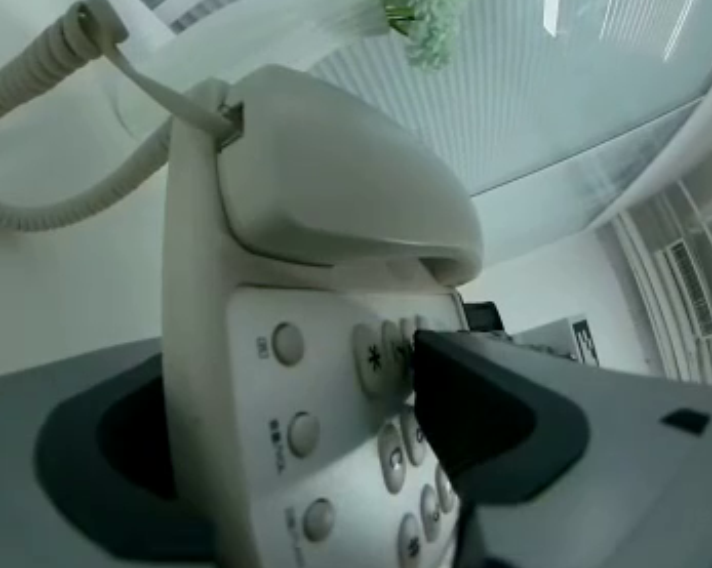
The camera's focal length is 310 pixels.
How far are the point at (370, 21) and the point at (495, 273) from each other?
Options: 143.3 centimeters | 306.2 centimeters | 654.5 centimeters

306.2 centimeters

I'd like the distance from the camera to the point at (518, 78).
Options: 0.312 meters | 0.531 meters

0.531 meters

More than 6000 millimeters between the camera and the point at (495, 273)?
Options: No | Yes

No

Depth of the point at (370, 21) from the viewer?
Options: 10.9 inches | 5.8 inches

5.8 inches

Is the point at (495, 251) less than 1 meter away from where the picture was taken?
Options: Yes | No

No

